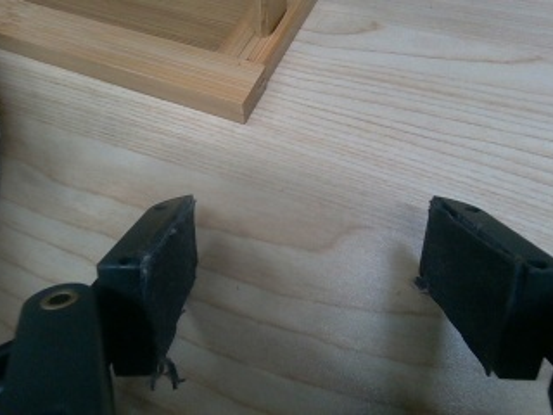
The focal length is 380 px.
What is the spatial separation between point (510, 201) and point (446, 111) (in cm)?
4.0

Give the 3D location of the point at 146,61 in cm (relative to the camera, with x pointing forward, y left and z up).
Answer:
(13.6, 4.8, 5.3)

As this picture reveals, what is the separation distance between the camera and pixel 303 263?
10.9cm

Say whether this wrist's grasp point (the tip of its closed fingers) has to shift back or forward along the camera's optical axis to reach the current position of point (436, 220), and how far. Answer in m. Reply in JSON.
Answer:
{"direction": "back", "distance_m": 0.027}

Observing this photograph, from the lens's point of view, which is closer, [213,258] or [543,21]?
[213,258]

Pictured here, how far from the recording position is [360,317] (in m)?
0.102

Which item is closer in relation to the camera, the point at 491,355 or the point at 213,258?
the point at 491,355

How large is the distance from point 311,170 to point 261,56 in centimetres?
4.8

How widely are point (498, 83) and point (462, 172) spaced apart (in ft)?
0.156

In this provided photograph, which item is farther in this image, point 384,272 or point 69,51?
point 69,51

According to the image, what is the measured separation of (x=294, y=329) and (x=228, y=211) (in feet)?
0.134

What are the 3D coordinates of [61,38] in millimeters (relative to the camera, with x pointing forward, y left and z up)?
(143, 83, 65)

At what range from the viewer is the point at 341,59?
151mm

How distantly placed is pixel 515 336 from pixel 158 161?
4.30 inches

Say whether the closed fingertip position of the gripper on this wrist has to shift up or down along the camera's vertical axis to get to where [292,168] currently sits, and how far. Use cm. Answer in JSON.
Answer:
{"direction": "up", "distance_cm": 1.9}

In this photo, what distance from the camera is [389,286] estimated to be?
106mm

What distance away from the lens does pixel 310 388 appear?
0.093 metres

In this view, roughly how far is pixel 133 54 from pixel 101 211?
62 millimetres

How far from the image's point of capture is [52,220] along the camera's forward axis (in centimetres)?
11.6

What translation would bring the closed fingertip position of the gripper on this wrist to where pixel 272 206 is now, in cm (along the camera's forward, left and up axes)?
(0.6, 0.9, 0.7)

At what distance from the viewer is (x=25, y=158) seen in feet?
0.419

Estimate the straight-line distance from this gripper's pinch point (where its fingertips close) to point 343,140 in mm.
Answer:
38

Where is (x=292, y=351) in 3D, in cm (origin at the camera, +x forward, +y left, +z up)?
(9.7, -0.4, -3.7)

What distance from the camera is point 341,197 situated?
4.72 inches

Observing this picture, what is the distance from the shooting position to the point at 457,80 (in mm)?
145

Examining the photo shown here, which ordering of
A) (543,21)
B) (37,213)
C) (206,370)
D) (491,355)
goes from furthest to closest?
(543,21) → (37,213) → (206,370) → (491,355)

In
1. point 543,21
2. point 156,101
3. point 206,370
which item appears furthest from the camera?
point 543,21
